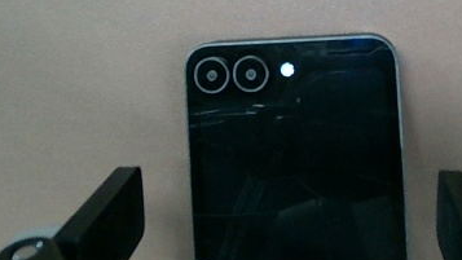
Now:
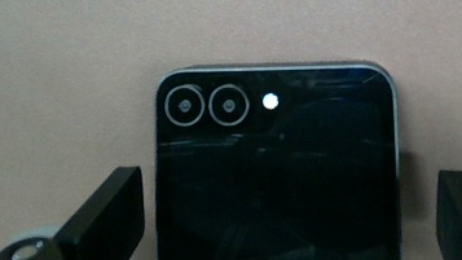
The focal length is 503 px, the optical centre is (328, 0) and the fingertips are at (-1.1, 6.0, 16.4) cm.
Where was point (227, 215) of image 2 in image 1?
[251, 170]
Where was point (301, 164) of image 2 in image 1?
[314, 130]
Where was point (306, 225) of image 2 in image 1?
[316, 179]
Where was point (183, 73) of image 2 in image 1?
[209, 46]
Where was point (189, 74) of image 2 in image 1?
[214, 47]
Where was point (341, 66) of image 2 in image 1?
[348, 37]
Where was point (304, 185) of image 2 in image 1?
[319, 143]
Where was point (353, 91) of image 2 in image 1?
[360, 58]
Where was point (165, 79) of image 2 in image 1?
[192, 53]
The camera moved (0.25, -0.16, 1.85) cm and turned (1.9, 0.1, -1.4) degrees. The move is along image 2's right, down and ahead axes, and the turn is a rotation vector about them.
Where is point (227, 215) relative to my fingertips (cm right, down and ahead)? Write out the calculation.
In image 1: (251, 170)
Lens distortion: small
Without the rotation = (251, 170) rotated by (-1.9, -0.1, 1.4) degrees = (245, 187)
Parallax in y = 187 - 215 = -28 px
Pixels from centre = 187 - 0 = 187 px
Depth = (focal length * move down - pixels from centre * move ahead) / parallax = (503 * (-0.16) - 187 * 1.85) / (-28) = (-80.48 - 345.95) / (-28) = -426.43 / (-28) = 15.2 cm
Right of the camera = (x - centre x) * depth / focal length = (227 - 328) * 15.2 / 503 = -3.1 cm
Down from the camera = (y - centre y) * depth / focal length = (215 - 0) * 15.2 / 503 = 6.5 cm
Offset = (right, down, depth) - fingertips = (-3.1, 6.5, 15.2) - (-1.1, 6.0, 16.4) = (-2.0, 0.5, -1.2) cm
Would the fingertips close on that exact spot? maybe
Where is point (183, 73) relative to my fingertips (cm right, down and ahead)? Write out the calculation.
In image 1: (209, 46)
Lens distortion: small, but there's too little parallax to triangulate reliably
Estimated depth ≈ 14.9 cm
Right of the camera = (x - centre x) * depth / focal length = (183 - 328) * 14.9 / 503 = -4.3 cm
Down from the camera = (y - centre y) * depth / focal length = (73 - 0) * 14.9 / 503 = 2.2 cm
Offset = (right, down, depth) - fingertips = (-4.3, 2.2, 14.9) - (-1.1, 6.0, 16.4) = (-3.2, -3.8, -1.5) cm
Would the fingertips close on that exact spot? no
